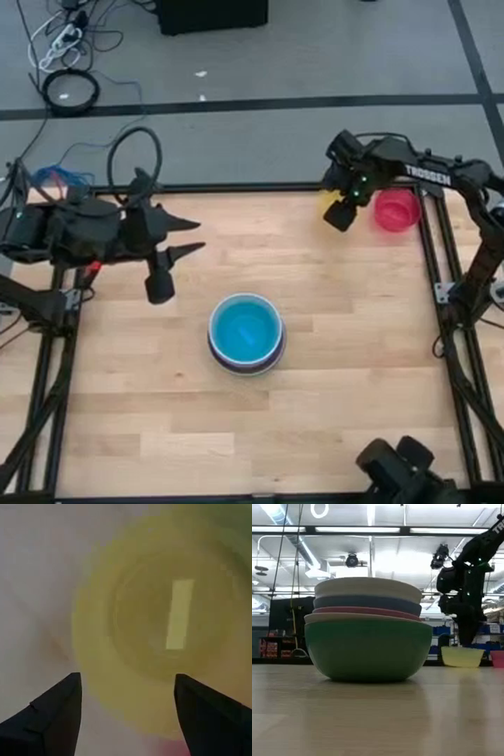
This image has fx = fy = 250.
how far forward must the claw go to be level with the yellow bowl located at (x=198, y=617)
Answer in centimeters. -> About 5.9 centimeters
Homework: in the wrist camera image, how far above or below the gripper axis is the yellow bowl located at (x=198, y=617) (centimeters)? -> 1.4 centimeters up
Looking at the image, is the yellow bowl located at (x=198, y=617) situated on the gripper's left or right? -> Right
